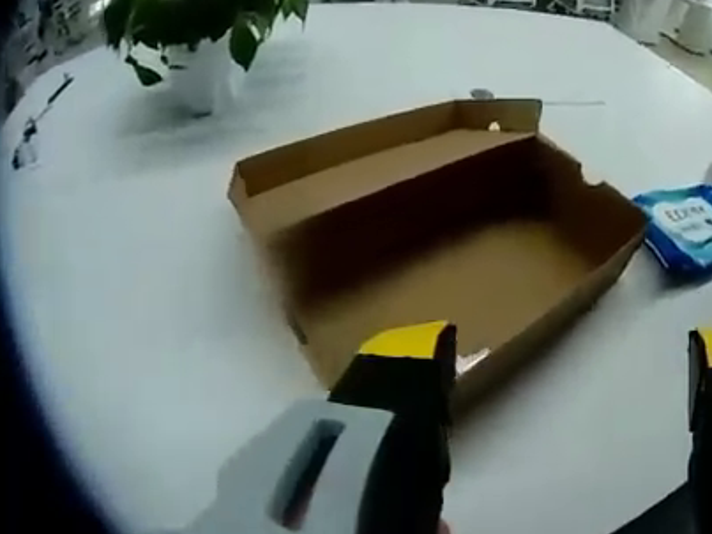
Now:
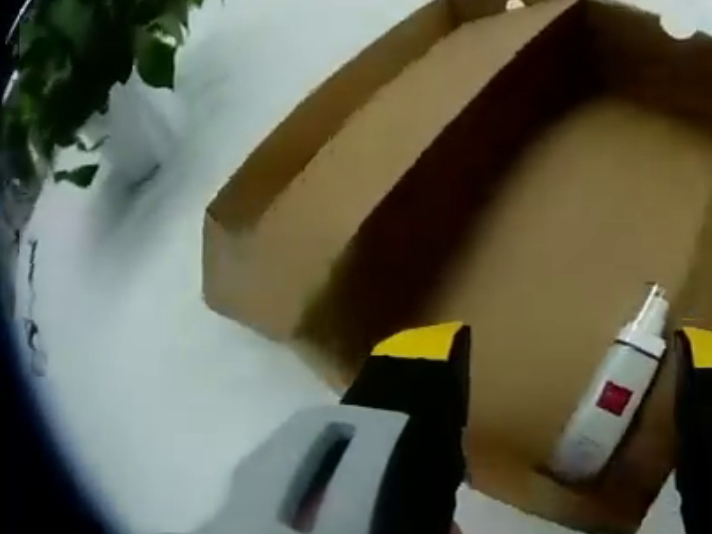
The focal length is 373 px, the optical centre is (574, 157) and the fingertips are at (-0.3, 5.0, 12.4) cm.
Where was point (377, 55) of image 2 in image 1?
[391, 124]
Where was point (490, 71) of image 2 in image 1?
[442, 162]
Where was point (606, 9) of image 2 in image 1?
[548, 150]
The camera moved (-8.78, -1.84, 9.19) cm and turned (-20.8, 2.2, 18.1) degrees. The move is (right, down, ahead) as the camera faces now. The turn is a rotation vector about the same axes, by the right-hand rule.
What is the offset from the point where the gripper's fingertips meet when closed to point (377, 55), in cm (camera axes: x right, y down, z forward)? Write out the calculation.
Same point in image 1: (391, 124)
Lens distortion: too large to triangulate
Estimated depth ≈ 28.0 cm
Right of the camera ≈ -17.0 cm
Down from the camera ≈ -8.8 cm
From the fingertips = (right, down, depth) − fingertips = (-17.0, -8.8, 28.0) − (-0.3, 5.0, 12.4) = (-16.7, -13.8, 15.6) cm
Between the fingers? no
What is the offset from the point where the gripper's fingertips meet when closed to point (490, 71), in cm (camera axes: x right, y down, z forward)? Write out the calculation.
Same point in image 1: (442, 162)
Lens distortion: small
Corrected for the turn = (442, 162) rotated by (20.8, -2.2, -18.1) degrees = (406, 70)
Parallax in x = 406 − 490 = -84 px
Pixels from centre = 406 − 574 = -168 px
Depth = (focal length × move right − pixels from centre × move ahead) ÷ parallax = (373 × (-8.78) − (-168) × 9.19) ÷ (-84) = (-3274.94 − (-1543.92)) ÷ (-84) = -1731.02 ÷ (-84) = 20.6 cm
Right of the camera ≈ -4.8 cm
Down from the camera ≈ -5.0 cm
From the fingertips = (right, down, depth) − fingertips = (-4.8, -5.0, 20.6) − (-0.3, 5.0, 12.4) = (-4.5, -10.0, 8.2) cm
Between the fingers? no
